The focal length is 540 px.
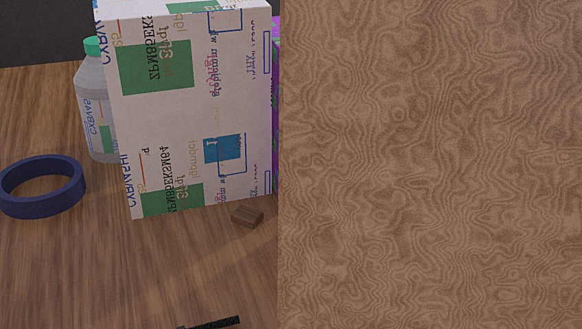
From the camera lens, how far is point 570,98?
0.731ft

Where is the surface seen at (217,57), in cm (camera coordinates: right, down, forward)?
(-6.9, -10.2, 51.2)

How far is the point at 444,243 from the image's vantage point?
0.28 metres

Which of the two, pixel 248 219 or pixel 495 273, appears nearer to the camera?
pixel 495 273

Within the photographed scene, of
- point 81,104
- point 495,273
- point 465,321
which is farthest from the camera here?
point 81,104

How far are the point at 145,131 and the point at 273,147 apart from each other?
0.470ft

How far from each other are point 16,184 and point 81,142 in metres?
0.11

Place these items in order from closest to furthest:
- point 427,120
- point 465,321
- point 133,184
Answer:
point 427,120, point 465,321, point 133,184

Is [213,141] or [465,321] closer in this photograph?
[465,321]

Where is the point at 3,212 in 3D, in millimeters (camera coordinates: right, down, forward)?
(-311, 52, 585)

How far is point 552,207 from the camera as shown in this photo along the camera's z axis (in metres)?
0.25

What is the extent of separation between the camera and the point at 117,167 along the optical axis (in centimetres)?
66.2

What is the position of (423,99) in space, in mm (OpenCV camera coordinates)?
(58, -28, 237)

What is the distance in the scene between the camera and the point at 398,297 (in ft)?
1.00

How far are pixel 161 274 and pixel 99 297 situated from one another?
5.8 centimetres

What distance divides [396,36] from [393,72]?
1.6 centimetres

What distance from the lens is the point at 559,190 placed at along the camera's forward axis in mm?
247

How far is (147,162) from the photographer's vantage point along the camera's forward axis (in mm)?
548

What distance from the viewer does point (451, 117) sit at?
0.24 metres

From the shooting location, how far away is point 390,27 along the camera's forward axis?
0.22 meters

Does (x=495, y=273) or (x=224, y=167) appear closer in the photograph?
(x=495, y=273)

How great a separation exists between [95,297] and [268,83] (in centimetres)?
26.0

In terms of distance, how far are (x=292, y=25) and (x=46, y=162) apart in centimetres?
50.1
